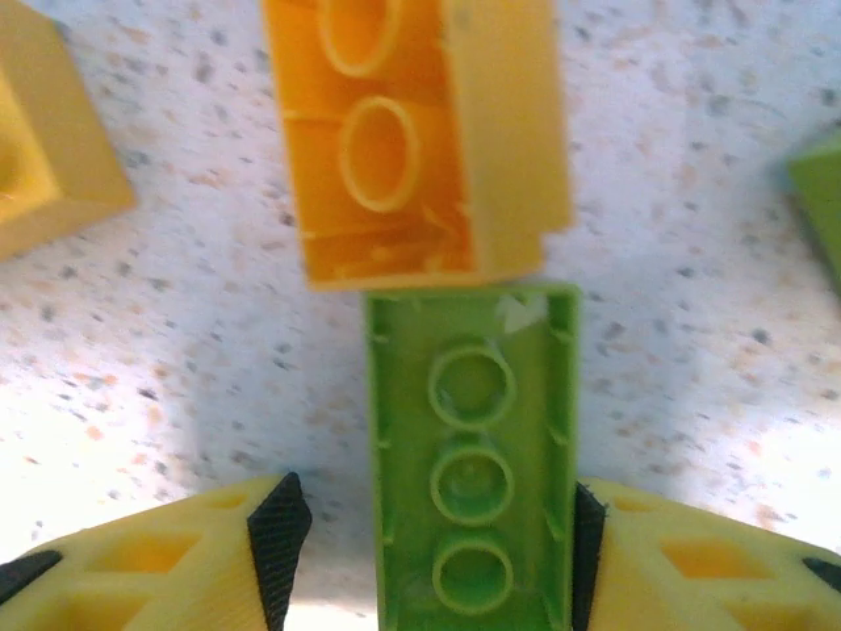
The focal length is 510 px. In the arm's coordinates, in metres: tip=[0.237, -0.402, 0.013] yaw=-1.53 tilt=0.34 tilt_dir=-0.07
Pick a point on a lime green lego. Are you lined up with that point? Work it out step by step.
Lime green lego: pixel (469, 473)
Where the gripper would land: (427, 502)
Offset right in the picture ≈ 0.006 m
Offset up in the picture ≈ 0.010 m
Picture right, in the arm's axes = (cos(yaw), sin(yaw)) = (cos(-1.53), sin(-1.53)) = (0.041, -0.999)
Picture up, in the arm's axes = (-sin(yaw), cos(yaw)) = (0.999, 0.041)
Move = offset right · picture right + offset up · picture up = 0.006 · (0.041, -0.999) + 0.010 · (0.999, 0.041) = (0.010, -0.006) m
Goal = tip + move = (0.237, -0.402) + (0.010, -0.006) = (0.247, -0.408) m
Distance to move = √(0.010² + (-0.006)²) = 0.012 m
Lined up (within 0.02 m)? 0.012 < 0.02, so yes
